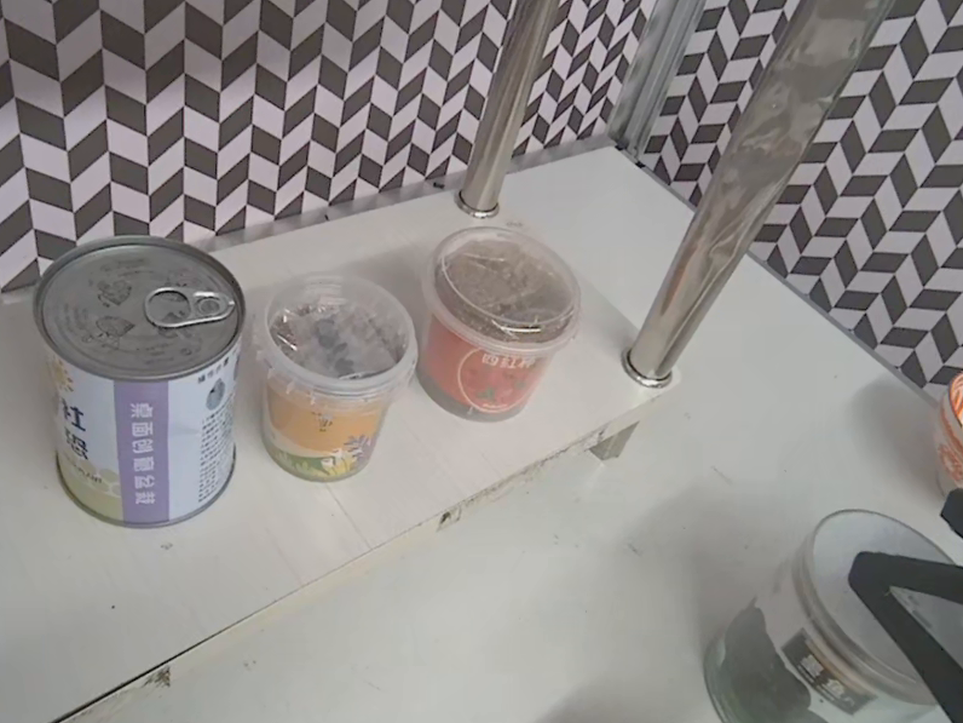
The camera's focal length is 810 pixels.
Q: Please work out how wide the silver can is.
A: 6.5 centimeters
Q: Can you tell me which is farther away, the white-lidded jar or the silver can?
A: the white-lidded jar
Q: Along the viewing direction, how far away is the yellow tub @ 334,377?
A: 33.1 centimeters
Q: What depth would a depth sensor at the camera report for the orange tub @ 499,320?
A: 37.5 centimeters
